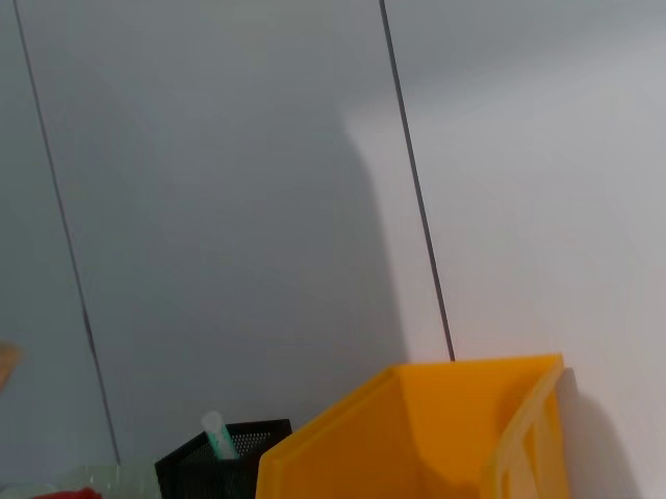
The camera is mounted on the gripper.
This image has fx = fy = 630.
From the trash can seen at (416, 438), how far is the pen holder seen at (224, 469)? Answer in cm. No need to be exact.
17 cm
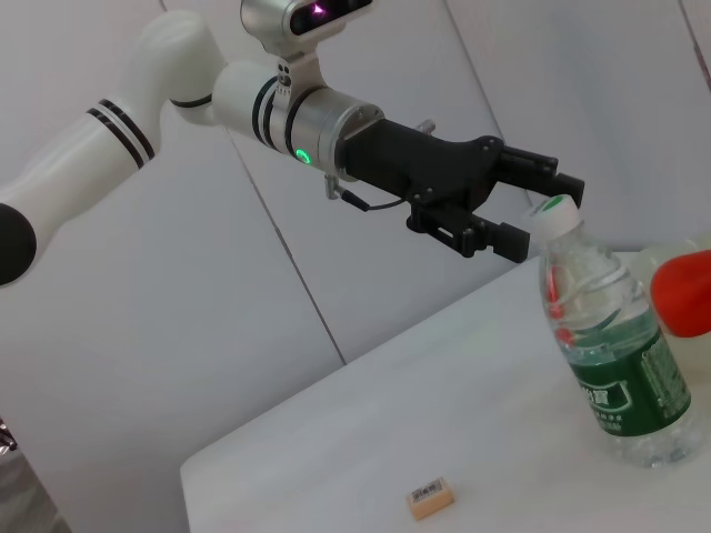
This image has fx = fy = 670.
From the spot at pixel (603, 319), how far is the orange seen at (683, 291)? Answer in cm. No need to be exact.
15 cm
